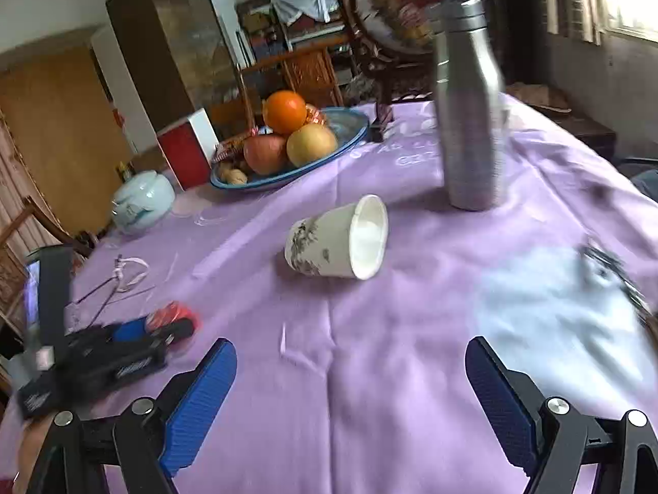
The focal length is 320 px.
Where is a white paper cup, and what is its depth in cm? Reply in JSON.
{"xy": [343, 241], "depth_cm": 26.4}
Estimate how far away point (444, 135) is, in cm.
29.0
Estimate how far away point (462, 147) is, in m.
0.28
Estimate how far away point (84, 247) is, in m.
1.32
